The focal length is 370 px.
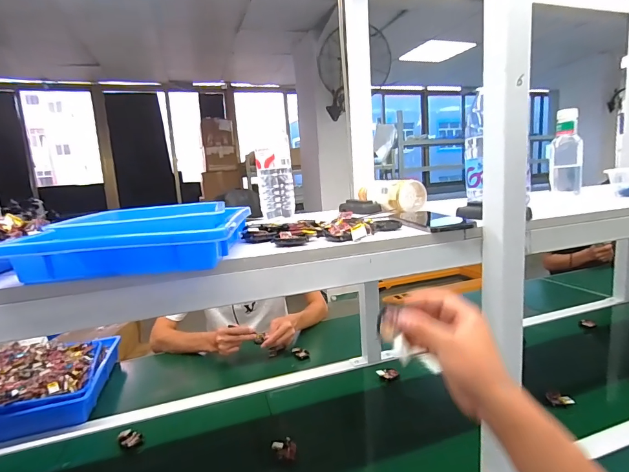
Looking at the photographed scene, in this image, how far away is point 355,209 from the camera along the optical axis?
74.9cm

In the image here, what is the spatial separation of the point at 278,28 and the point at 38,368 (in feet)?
8.235

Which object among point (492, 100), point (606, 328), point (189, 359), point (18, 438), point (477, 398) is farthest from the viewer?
point (606, 328)

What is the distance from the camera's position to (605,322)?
46.60 inches

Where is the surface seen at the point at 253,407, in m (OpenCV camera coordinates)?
(-0.132, 0.370, 0.793)

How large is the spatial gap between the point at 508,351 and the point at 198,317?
100.8 centimetres

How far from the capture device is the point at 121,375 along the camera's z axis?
40.22 inches

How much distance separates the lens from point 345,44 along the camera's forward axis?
87.1cm

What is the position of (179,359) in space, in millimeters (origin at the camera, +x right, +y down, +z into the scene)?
(-398, 364, 1083)

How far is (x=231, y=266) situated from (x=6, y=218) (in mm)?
306

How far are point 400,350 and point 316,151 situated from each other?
8.512 ft

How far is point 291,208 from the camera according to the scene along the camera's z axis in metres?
0.738

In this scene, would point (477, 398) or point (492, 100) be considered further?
point (492, 100)

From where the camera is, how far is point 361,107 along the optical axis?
2.823ft

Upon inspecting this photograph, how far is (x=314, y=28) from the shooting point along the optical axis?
253.8 cm

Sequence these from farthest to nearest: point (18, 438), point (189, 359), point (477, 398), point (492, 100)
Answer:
point (189, 359) → point (18, 438) → point (492, 100) → point (477, 398)

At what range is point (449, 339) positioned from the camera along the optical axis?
14.36 inches

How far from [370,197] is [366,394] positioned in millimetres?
547

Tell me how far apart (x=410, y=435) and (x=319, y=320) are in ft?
1.364

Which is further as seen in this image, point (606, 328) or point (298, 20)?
point (298, 20)

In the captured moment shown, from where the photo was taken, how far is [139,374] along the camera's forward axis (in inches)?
40.86

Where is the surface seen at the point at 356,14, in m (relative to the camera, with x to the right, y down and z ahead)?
(0.095, -0.500, 0.822)
